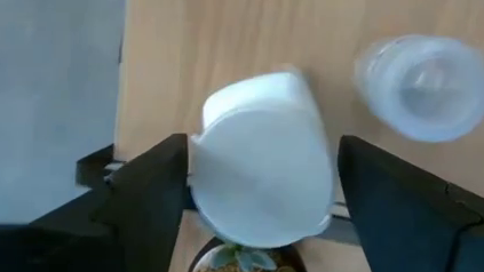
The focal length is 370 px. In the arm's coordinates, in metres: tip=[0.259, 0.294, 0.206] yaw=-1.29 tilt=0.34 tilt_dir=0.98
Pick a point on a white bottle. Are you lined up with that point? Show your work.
White bottle: at (262, 170)
Going straight down, the gripper lands at: (271, 153)
Offset right in the picture: about 0.000 m
Offset up in the picture: about 0.000 m
Picture right, in the arm's axes = (cos(yaw), sin(yaw)) = (cos(-1.29), sin(-1.29)) = (0.277, -0.961)
Picture up, in the arm's axes = (-sin(yaw), cos(yaw)) = (0.961, 0.277)
Move = offset right * picture right + offset up * picture up = 0.000 * (0.277, -0.961) + 0.000 * (0.961, 0.277) = (0.000, 0.000) m
Target = tip + move = (0.259, 0.294) + (0.000, 0.000) = (0.259, 0.294) m
Length of the move = sqrt(0.000^2 + 0.000^2) = 0.000 m
Lined up (within 0.02 m)? 0.000 < 0.02, so yes
